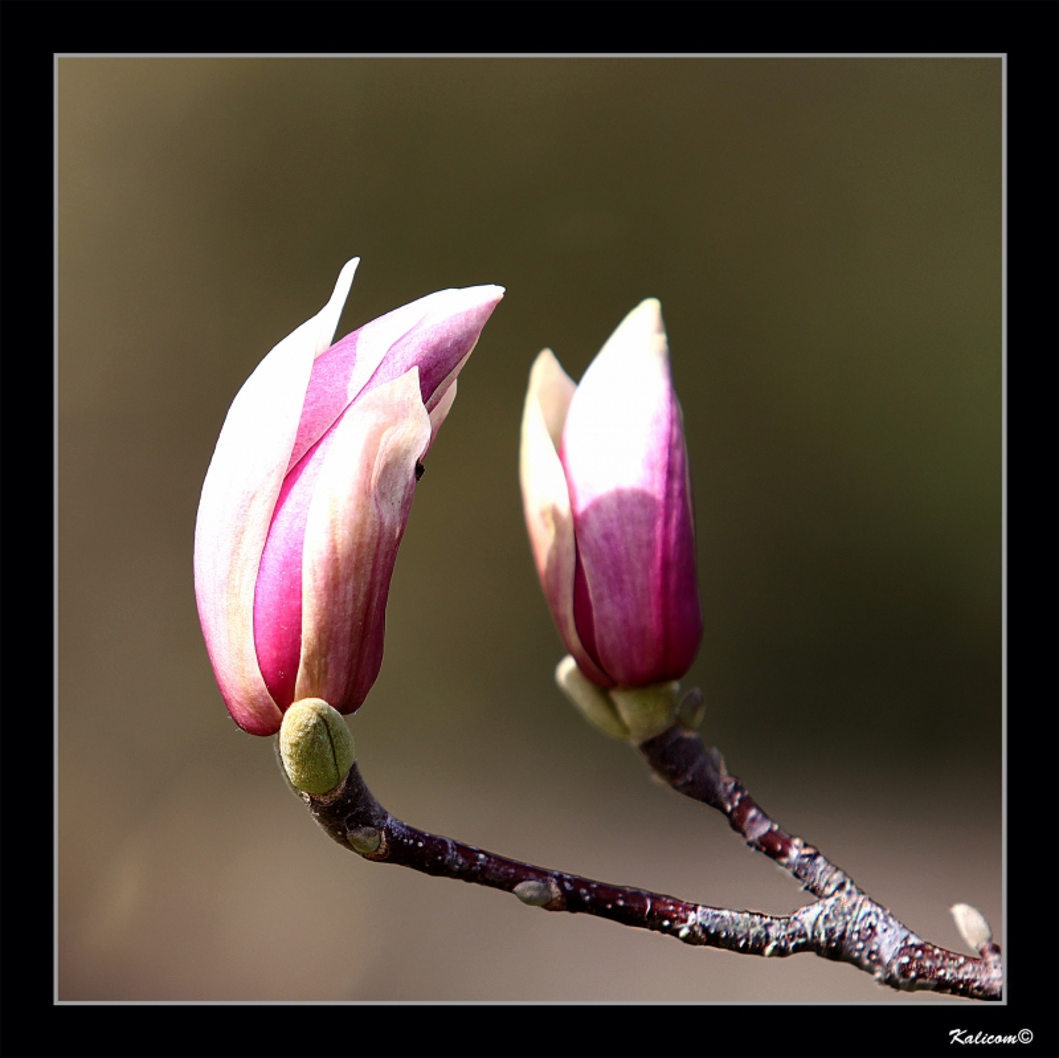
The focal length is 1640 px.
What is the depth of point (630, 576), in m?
0.300
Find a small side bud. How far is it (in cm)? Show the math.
Position in the image: (315, 746)
Opposite edges: (306, 698), (323, 792)
Size in pixels = √((323 − 306)² + (792 − 698)²) = 96 px
Actual size ≈ 1.6 cm
Distance = focal length × actual size / size in pixels = 1640 × 1.6 / 96 = 27.3 cm
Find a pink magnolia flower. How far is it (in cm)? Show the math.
Position in the image: (322, 501)
Opposite edges: (238, 723), (421, 298)
Size in pixels = √((421 − 238)² + (723 − 298)²) = 463 px
Actual size ≈ 7.5 cm
Distance = focal length × actual size / size in pixels = 1640 × 7.5 / 463 = 26.6 cm
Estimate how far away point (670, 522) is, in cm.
30.1
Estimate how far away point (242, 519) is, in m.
0.265
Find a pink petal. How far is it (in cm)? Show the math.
Position in the image: (250, 510)
Opposite edges: (230, 713), (354, 260)
Size in pixels = √((354 − 230)² + (713 − 260)²) = 470 px
Actual size ≈ 7.6 cm
Distance = focal length × actual size / size in pixels = 1640 × 7.6 / 470 = 26.5 cm
